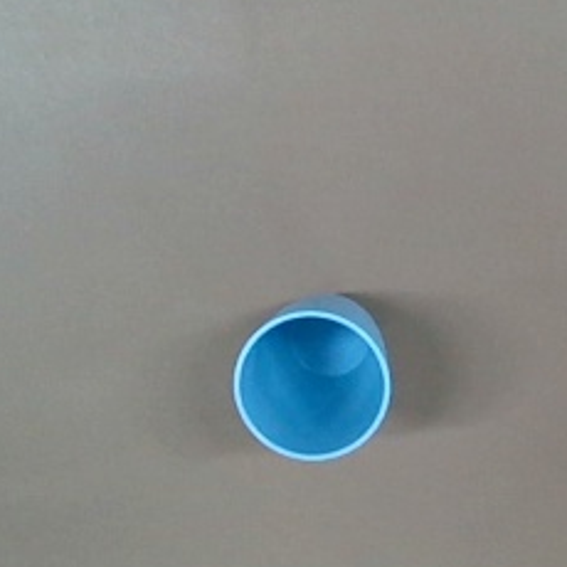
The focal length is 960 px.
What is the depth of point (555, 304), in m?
0.58
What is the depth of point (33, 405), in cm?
59.2
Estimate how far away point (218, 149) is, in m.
0.56
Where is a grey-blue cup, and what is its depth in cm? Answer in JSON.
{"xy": [311, 375], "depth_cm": 57.4}
